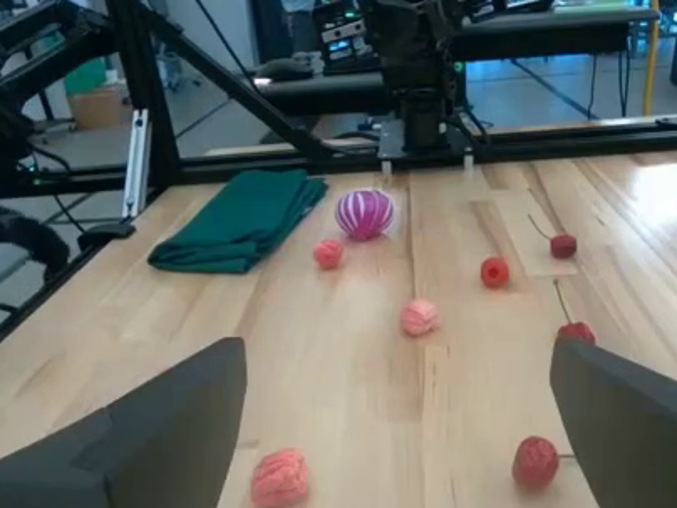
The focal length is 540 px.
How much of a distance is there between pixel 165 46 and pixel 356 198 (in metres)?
0.404

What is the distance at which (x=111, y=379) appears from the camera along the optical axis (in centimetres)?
38.0

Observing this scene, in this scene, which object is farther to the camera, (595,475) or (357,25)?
(357,25)

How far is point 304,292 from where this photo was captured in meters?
0.459

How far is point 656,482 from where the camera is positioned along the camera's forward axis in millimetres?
74

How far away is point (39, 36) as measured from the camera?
669 millimetres

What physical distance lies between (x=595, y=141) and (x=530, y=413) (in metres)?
0.514

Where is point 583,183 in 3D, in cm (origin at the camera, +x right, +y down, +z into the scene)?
(28.2, -8.1, 61.3)

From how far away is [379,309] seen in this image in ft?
1.383

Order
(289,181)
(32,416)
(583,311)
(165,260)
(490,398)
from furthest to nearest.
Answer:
(289,181), (165,260), (583,311), (32,416), (490,398)

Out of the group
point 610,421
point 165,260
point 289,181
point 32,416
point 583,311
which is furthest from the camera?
point 289,181

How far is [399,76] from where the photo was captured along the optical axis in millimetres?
682

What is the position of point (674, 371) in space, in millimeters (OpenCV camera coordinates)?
(205, 72, 321)

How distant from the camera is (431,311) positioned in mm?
382

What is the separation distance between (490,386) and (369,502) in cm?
10.9

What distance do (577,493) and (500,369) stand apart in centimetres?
9.8

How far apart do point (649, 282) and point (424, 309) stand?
0.185 metres

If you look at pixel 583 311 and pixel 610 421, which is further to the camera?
pixel 583 311

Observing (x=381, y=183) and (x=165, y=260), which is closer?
(x=165, y=260)

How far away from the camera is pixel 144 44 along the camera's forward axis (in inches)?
27.15

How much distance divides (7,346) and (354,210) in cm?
31.3

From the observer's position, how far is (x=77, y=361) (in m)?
0.404

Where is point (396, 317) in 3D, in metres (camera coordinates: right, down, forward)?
(0.044, 0.048, 0.409)
